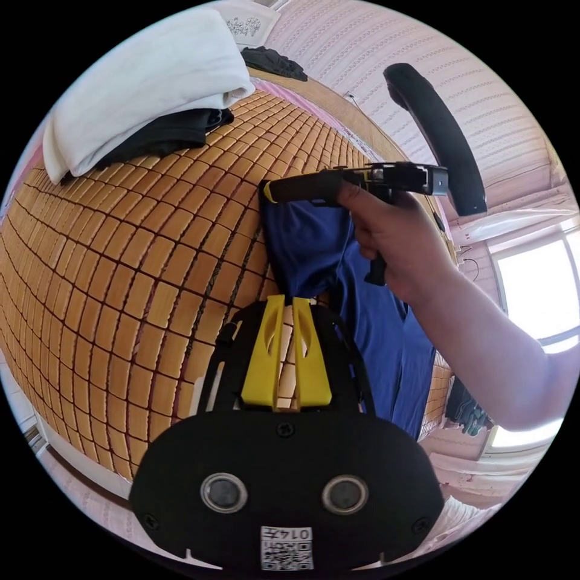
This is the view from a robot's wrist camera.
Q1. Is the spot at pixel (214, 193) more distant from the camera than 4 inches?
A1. yes

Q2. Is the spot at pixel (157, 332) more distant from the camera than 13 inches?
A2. no

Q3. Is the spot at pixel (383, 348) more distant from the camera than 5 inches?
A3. yes

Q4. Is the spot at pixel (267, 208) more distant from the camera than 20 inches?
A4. no

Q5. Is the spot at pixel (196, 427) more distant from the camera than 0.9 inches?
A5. yes

